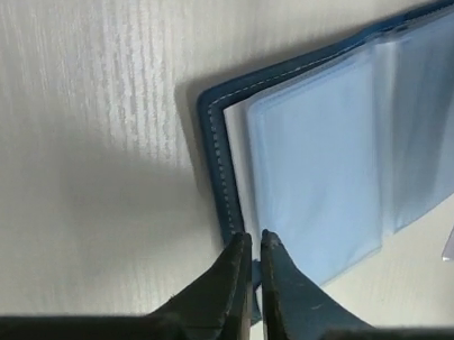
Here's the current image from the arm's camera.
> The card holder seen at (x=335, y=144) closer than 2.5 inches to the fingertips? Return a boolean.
True
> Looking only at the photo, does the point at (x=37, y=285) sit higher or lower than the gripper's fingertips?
Lower
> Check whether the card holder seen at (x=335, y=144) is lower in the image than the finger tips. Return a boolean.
False
